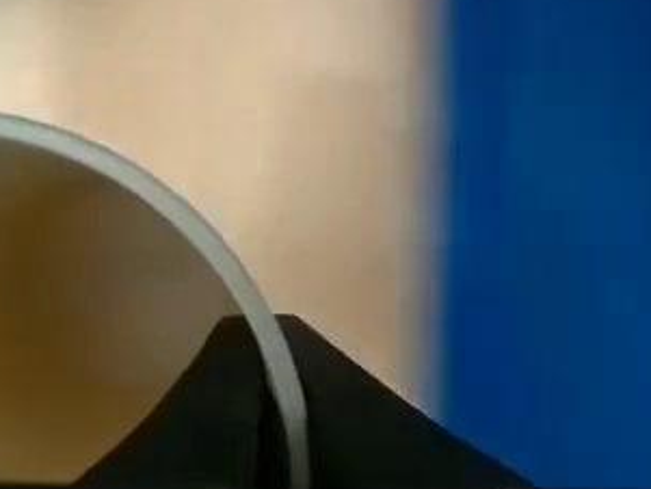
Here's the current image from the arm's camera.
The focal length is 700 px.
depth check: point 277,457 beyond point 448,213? no
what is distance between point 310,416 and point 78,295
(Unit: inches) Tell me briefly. ~3.5 inches
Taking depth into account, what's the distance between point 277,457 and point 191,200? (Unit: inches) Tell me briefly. Approximately 7.3 inches.
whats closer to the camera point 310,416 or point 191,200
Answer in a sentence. Point 310,416 is nearer the lens.
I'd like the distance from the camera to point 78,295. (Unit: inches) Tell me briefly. Roughly 5.9 inches from the viewpoint.
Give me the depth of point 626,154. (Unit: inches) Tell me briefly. Estimated at 9.6 inches.
